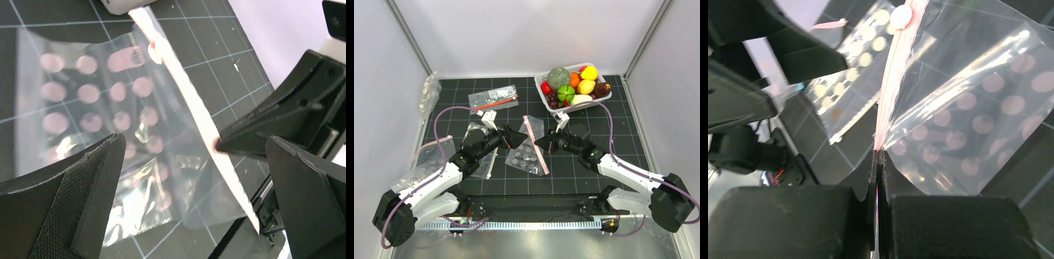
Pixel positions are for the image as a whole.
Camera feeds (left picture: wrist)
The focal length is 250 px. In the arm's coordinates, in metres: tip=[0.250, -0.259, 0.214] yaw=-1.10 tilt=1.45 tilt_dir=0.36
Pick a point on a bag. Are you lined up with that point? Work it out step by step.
Bag: at (94, 103)
Where the gripper would land if it went straight down: (81, 193)
Gap right in the picture: about -0.010 m (measured in the arm's xy plane; from this camera angle, the point appears right of the landing spot)
Gap up in the picture: about 0.115 m
Picture right, in the arm's axes = (cos(yaw), sin(yaw)) = (cos(-1.10), sin(-1.10)) = (0.454, -0.891)
Picture up, in the arm's axes = (-sin(yaw), cos(yaw)) = (0.891, 0.454)
Move = gap right * picture right + gap up * picture up = -0.010 * (0.454, -0.891) + 0.115 * (0.891, 0.454) = (0.098, 0.061) m
Target = tip + move = (0.250, -0.259) + (0.098, 0.061) = (0.348, -0.198) m
Length of the move = sqrt(0.098^2 + 0.061^2) = 0.115 m
Lined up (within 0.02 m)? 0.115 >= 0.02, so no
